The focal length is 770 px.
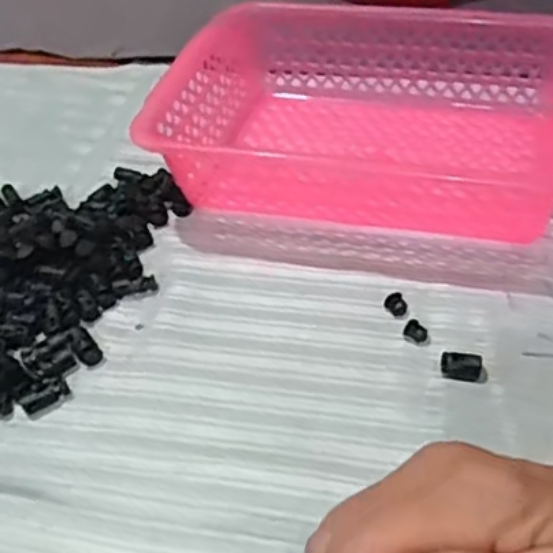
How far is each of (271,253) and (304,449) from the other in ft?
0.51

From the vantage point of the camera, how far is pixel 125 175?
23.19 inches

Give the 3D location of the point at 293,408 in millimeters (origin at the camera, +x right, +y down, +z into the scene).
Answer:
(10, 73, 435)

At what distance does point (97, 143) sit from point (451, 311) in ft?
1.11

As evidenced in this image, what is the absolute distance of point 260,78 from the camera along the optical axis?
630 millimetres

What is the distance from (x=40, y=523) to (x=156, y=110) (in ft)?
0.92

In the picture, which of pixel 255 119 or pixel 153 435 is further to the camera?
pixel 255 119

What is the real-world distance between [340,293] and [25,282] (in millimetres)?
203

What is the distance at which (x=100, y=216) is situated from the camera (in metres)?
0.55

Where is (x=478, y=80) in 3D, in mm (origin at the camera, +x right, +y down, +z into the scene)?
(154, -149, 574)

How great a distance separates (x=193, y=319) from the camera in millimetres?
492

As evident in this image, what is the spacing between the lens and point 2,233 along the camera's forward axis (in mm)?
531

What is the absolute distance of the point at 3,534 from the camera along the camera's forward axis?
40.6 centimetres

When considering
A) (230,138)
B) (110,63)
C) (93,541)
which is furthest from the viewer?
(110,63)

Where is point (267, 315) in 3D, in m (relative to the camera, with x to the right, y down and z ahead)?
(-0.005, 0.024, 0.487)

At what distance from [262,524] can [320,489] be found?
0.03 m

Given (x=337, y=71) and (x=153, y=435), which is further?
(x=337, y=71)

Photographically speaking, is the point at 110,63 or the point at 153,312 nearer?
the point at 153,312

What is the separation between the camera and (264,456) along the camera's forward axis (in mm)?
413

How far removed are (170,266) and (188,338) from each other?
65 millimetres

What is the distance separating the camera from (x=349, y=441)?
415 millimetres

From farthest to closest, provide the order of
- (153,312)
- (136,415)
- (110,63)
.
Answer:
(110,63), (153,312), (136,415)

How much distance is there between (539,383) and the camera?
0.42 metres
